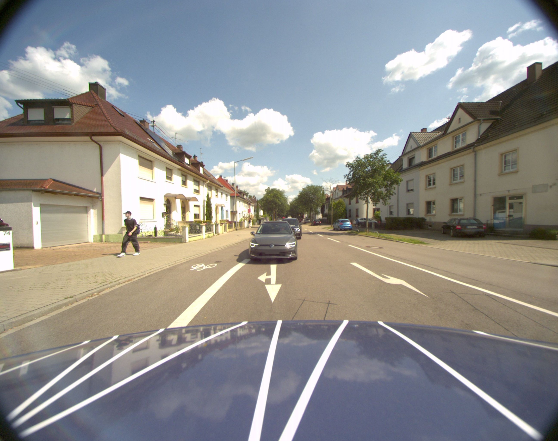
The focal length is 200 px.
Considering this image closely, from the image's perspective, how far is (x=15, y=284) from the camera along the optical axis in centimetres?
475

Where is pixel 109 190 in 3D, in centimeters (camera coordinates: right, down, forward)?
(-1010, -188, 1157)

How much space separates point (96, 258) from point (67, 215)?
5.07 metres

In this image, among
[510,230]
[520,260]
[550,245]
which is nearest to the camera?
[520,260]

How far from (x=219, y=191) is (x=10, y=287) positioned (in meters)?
26.3

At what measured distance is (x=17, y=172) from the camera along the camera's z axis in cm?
1157

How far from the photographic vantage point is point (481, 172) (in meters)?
16.0

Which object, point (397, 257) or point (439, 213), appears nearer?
point (397, 257)

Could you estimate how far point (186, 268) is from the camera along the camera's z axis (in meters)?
6.83

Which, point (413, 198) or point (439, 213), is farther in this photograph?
point (413, 198)

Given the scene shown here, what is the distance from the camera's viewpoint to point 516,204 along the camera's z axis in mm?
13748

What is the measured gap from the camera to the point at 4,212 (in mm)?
8848

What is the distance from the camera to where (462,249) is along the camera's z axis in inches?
419

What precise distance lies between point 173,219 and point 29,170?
8.42 m

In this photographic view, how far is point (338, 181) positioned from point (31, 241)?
29.2 meters

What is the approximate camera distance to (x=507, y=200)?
14.3 m

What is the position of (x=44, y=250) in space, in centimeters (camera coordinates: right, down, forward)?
(-1134, 136, 944)

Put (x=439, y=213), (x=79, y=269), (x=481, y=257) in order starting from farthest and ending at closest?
(x=439, y=213), (x=481, y=257), (x=79, y=269)

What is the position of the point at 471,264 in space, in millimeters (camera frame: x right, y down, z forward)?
(7107, 1535, 7285)

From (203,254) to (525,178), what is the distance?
2096 cm

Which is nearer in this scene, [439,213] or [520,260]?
[520,260]

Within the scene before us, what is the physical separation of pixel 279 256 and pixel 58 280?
19.6 feet

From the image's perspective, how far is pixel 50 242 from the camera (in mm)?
9718
